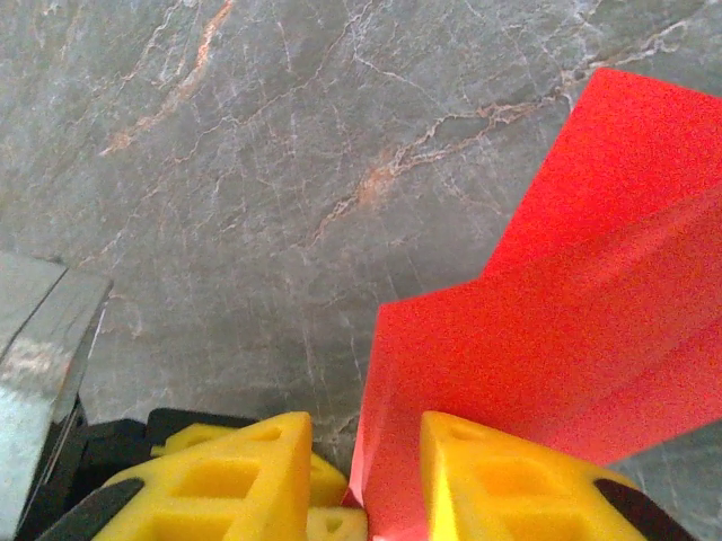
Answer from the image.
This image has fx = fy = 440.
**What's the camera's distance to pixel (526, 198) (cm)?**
12cm

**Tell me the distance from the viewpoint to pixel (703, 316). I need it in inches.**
4in

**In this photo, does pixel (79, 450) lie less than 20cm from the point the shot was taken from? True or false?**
true

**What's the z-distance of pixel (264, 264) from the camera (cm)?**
18cm

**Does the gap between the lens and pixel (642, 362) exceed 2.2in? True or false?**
true

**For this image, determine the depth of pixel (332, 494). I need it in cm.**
15cm

